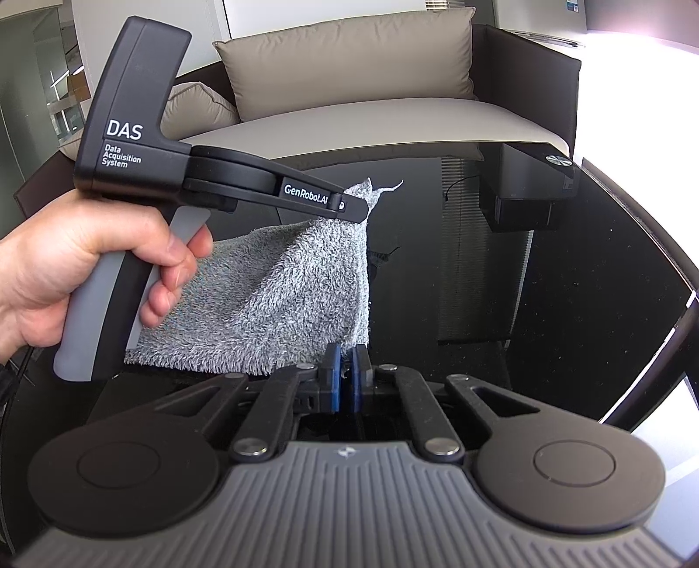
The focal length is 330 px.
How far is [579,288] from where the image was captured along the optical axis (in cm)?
18.6

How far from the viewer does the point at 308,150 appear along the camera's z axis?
0.628m

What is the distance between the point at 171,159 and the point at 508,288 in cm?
20.9

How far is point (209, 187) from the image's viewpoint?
0.426 feet

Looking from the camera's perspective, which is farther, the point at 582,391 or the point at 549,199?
the point at 549,199

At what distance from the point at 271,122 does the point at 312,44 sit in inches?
13.60

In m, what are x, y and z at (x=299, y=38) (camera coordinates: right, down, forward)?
(-0.174, -0.869, 0.940)

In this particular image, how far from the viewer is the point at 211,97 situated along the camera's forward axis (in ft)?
3.449

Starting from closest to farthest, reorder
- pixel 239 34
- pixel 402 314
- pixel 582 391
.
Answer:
pixel 582 391 → pixel 402 314 → pixel 239 34

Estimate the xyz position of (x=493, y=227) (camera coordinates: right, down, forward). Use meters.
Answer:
(0.124, -0.043, 0.256)

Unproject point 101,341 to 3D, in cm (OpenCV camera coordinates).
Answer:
(-13.7, 3.6, 14.1)

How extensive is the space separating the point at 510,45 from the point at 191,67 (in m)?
1.445

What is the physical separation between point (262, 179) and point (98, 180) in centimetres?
7.6

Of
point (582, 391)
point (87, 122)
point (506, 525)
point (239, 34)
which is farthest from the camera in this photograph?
point (239, 34)

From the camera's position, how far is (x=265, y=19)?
1.128m

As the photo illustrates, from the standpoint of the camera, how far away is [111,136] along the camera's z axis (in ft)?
0.325

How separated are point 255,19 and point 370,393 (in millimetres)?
1683

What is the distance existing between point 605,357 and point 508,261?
10.2cm

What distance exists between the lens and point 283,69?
0.997 meters

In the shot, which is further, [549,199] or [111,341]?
[549,199]

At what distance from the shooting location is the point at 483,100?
1.045 m

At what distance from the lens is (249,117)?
1.169m

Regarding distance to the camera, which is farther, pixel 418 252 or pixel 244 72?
pixel 244 72
